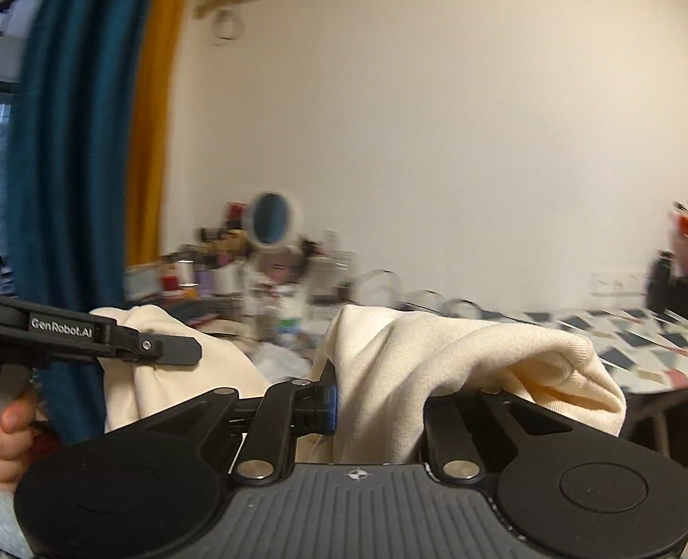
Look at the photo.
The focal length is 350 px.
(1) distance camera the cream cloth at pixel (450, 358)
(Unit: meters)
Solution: 0.082
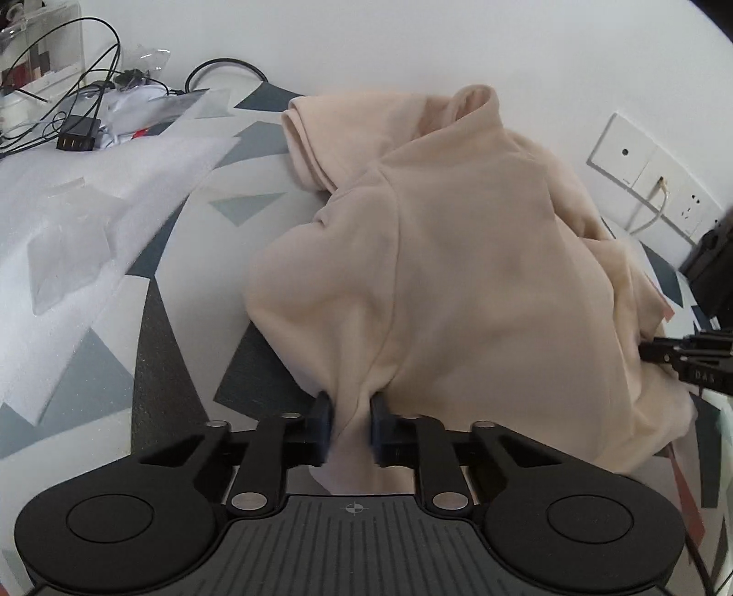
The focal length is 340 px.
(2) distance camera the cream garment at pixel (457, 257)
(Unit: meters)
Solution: 0.152
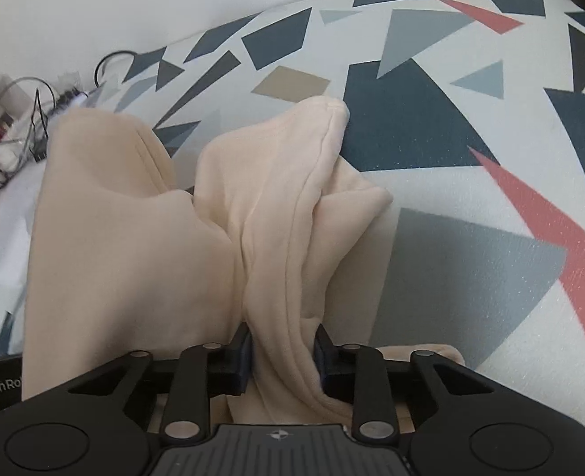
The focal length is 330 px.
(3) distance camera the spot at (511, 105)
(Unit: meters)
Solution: 0.204
